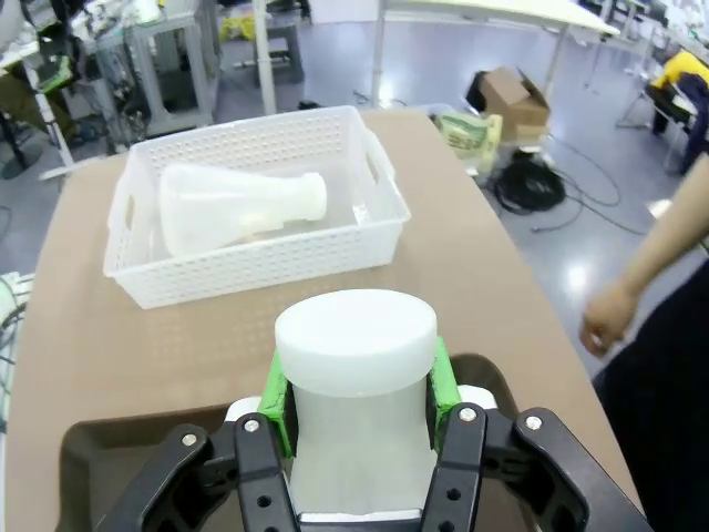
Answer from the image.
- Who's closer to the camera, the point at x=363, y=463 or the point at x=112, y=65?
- the point at x=363, y=463
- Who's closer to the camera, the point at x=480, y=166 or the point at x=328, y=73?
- the point at x=480, y=166
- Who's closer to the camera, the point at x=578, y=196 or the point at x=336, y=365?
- the point at x=336, y=365
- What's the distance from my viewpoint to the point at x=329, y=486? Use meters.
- 0.12 m
